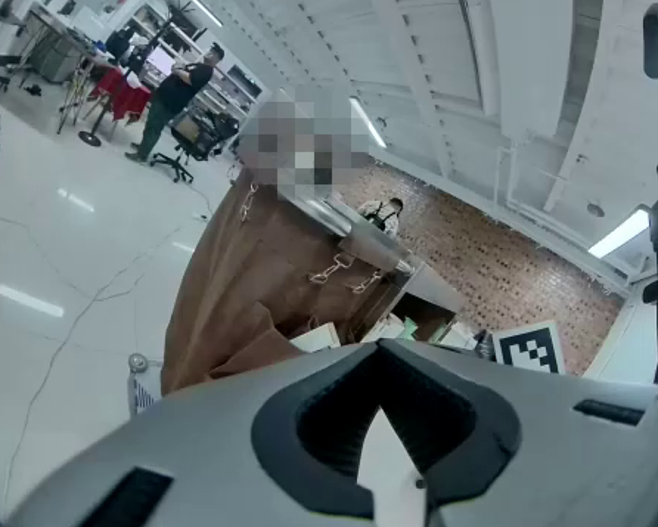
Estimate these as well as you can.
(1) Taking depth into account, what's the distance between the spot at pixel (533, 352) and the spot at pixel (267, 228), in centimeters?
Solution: About 37.3 cm apart.
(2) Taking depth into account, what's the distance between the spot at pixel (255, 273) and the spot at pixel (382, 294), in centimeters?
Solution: About 27.7 cm apart.
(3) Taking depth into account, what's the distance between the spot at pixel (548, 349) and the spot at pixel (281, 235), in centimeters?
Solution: About 36.8 cm apart.
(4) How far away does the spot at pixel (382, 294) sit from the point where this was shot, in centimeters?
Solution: Around 49.6 cm.
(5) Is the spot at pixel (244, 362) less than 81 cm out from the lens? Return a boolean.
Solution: True
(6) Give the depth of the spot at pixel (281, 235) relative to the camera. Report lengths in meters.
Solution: It's roughly 0.341 m from the lens.
